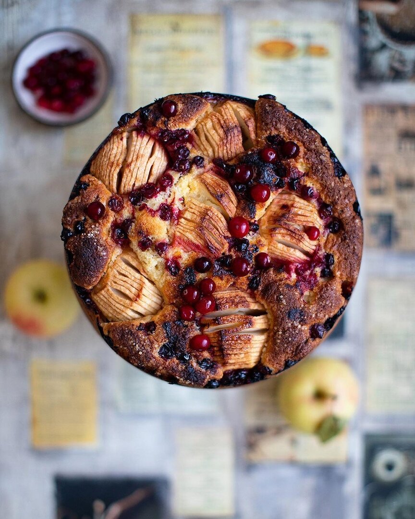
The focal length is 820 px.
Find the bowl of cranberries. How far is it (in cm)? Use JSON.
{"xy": [62, 77], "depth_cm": 76.3}
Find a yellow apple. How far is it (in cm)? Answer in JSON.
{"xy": [318, 395], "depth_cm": 76.1}
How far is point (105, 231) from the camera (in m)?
0.620
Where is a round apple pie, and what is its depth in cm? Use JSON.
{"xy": [213, 238], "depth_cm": 61.3}
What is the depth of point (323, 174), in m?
0.624
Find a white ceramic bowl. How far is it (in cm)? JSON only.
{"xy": [52, 46], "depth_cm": 76.9}
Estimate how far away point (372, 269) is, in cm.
79.1
